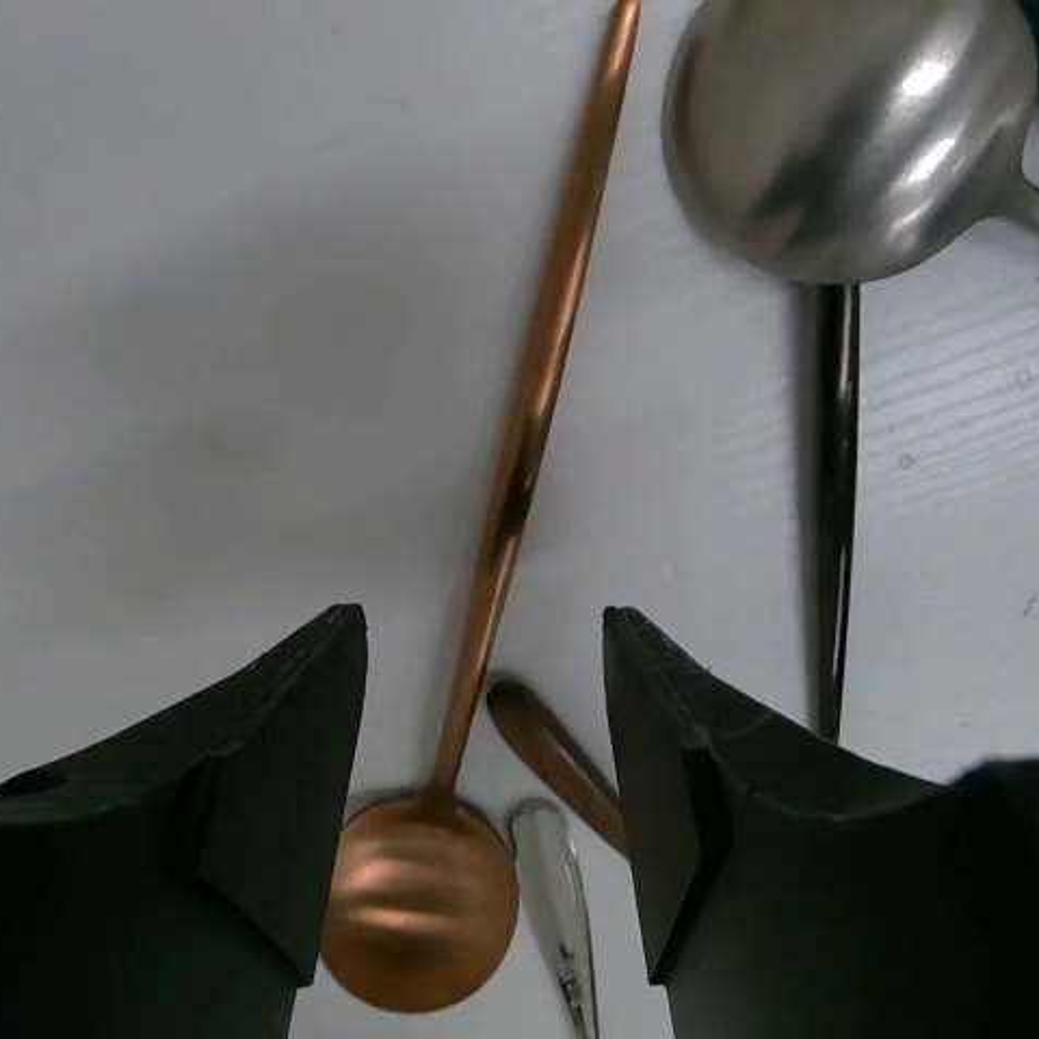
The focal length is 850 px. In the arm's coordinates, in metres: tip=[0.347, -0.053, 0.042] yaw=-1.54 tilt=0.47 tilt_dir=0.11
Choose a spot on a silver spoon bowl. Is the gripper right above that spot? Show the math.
Silver spoon bowl: at (840, 133)
Spot straight below the gripper: (486, 564)
Error right in the image ≈ 0.054 m
Error up in the image ≈ 0.078 m
Image right, in the arm's axes = (cos(yaw), sin(yaw)) = (cos(-1.54), sin(-1.54)) = (0.031, -1.000)
Image up, in the arm's axes = (-sin(yaw), cos(yaw)) = (1.000, 0.031)
Move = error right * image right + error up * image up = 0.054 * (0.031, -1.000) + 0.078 * (1.000, 0.031) = (0.080, -0.052) m
Target = tip + move = (0.347, -0.053) + (0.080, -0.052) = (0.427, -0.105) m
Length of the move = sqrt(0.080^2 + (-0.052)^2) = 0.095 m
Lined up (within 0.02 m)? 0.095 >= 0.02, so no
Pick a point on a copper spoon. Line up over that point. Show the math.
Copper spoon: at (524, 457)
Spot straight below the gripper: (486, 564)
Error right in the image ≈ 0.008 m
Error up in the image ≈ 0.023 m
Image right, in the arm's axes = (cos(yaw), sin(yaw)) = (cos(-1.54), sin(-1.54)) = (0.031, -1.000)
Image up, in the arm's axes = (-sin(yaw), cos(yaw)) = (1.000, 0.031)
Move = error right * image right + error up * image up = 0.008 * (0.031, -1.000) + 0.023 * (1.000, 0.031) = (0.023, -0.007) m
Target = tip + move = (0.347, -0.053) + (0.023, -0.007) = (0.370, -0.060) m
Length of the move = sqrt(0.023^2 + (-0.007)^2) = 0.024 m
Lined up already (within 0.02 m)? 0.024 >= 0.02, so no
